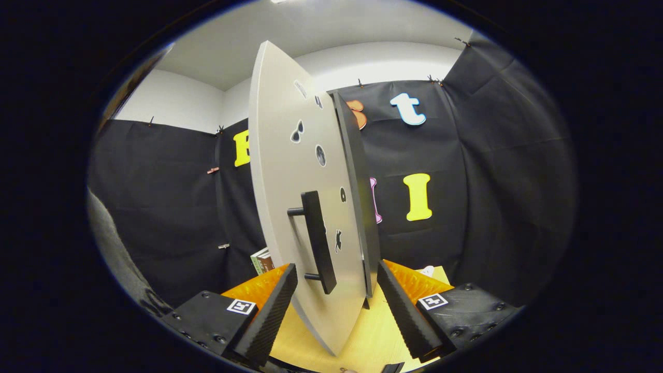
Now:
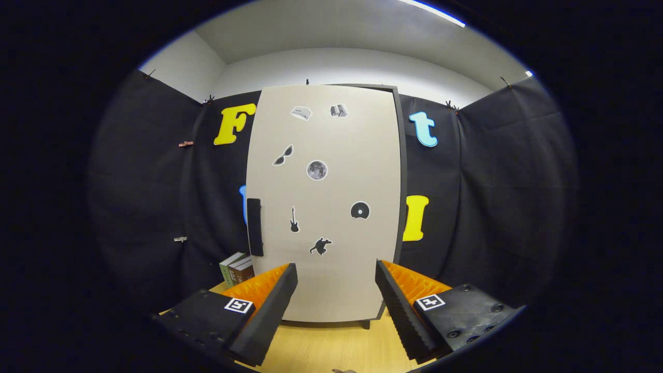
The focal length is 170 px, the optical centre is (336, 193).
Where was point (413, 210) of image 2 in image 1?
[414, 188]
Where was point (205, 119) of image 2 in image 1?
[222, 147]
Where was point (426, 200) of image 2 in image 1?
[426, 176]
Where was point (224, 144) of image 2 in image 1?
[242, 165]
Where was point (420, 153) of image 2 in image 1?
[409, 133]
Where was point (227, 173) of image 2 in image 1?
[249, 187]
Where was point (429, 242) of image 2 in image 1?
[442, 219]
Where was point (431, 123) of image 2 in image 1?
[415, 102]
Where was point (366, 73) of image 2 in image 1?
[343, 71]
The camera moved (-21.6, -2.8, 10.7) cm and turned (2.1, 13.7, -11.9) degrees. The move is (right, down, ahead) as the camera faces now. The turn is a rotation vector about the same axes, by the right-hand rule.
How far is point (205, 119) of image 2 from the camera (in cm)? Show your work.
In image 1: (222, 147)
Lens distortion: too large to triangulate
Depth by eye ~ 83.1 cm
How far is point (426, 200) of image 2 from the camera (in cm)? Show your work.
In image 1: (426, 176)
Lens distortion: too large to triangulate
Depth by eye ~ 94.6 cm
